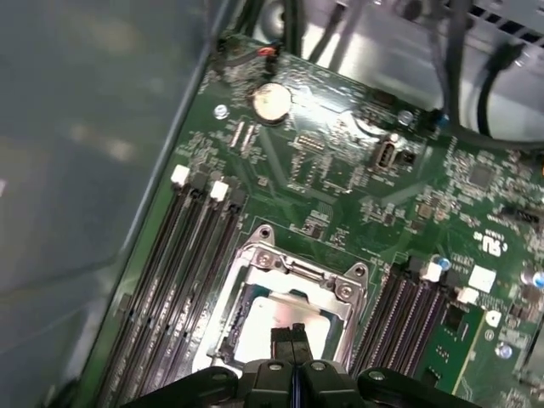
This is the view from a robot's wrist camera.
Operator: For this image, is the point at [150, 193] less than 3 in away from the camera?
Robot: No
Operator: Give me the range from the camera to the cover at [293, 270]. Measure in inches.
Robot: 7.0 in
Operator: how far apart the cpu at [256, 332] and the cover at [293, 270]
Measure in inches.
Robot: 1.5 in
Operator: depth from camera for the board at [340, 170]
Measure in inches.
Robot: 7.3 in
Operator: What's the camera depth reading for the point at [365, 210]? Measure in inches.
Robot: 7.3 in
